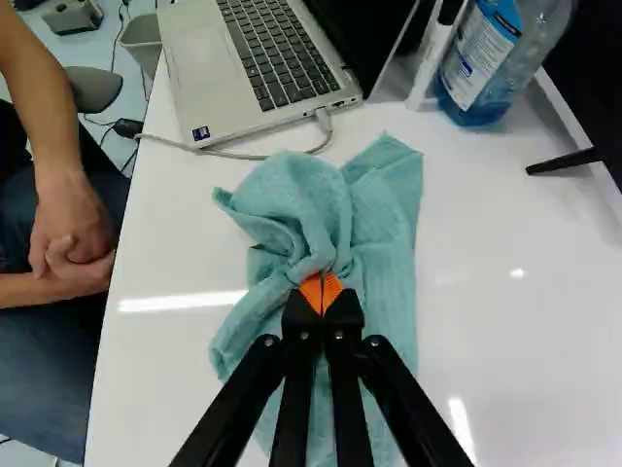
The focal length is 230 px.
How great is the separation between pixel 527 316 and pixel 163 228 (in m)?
0.356

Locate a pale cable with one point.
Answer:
(255,157)

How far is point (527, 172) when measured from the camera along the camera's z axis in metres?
0.259

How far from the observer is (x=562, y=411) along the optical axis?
7.11 inches

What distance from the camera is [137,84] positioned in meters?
1.451

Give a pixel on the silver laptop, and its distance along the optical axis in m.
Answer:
(254, 58), 0.310 m

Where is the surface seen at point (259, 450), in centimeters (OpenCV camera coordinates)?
(-4.5, 15.6, 17.1)

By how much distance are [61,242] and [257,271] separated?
339 millimetres

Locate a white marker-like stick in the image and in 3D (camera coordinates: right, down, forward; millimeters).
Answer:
[428, 58], at (113, -191, 239)

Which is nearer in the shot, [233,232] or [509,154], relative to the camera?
[233,232]

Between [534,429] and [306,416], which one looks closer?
[306,416]

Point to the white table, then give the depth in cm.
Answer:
[147,370], 18.9 cm

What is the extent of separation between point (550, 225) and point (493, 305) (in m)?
0.115

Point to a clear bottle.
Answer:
(481,73)

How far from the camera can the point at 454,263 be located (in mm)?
225

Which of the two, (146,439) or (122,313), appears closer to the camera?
(146,439)

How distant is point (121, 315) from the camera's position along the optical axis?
20.3cm

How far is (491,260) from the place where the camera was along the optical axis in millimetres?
225

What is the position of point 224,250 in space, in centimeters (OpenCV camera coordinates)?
(-9.4, 0.8, 22.8)

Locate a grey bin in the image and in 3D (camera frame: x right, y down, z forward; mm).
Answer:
[144,44], at (-777, -877, 997)

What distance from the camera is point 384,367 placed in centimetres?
10.9

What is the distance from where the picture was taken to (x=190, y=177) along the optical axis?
10.14 inches

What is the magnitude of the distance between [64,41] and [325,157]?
2752 mm
